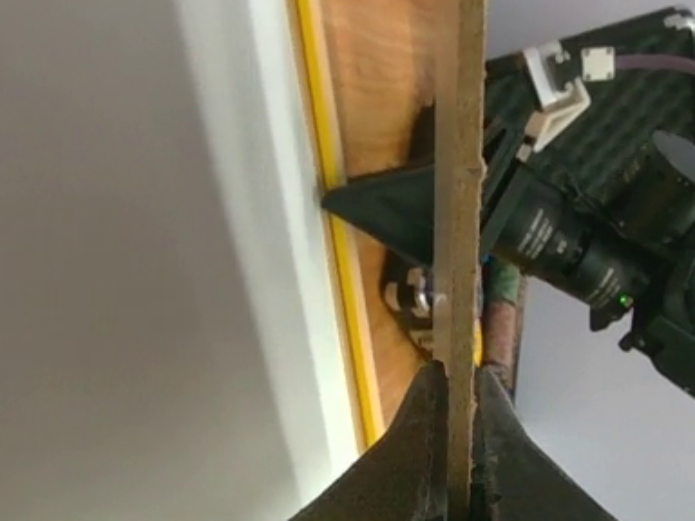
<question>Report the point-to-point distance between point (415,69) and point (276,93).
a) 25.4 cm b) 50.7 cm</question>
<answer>a) 25.4 cm</answer>
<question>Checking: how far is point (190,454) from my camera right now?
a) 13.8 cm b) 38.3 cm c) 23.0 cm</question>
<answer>b) 38.3 cm</answer>
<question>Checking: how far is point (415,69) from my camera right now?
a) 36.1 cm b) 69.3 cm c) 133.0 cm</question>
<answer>b) 69.3 cm</answer>
